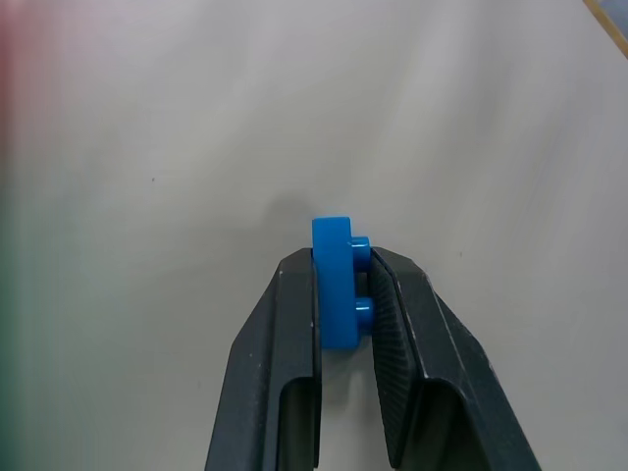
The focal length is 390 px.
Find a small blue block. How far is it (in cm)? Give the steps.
Location: (334, 285)
Opposite edges: (339, 217), (346, 349)
Size in the image = √((346 - 339)² + (349 - 217)²) = 132 px
True size ≈ 3.1 cm
Distance from the camera = focal length · true size / size in the image = 390 · 3.1 / 132 = 9.2 cm
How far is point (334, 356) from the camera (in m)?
0.093
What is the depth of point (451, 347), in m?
0.063
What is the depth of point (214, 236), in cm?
10.9
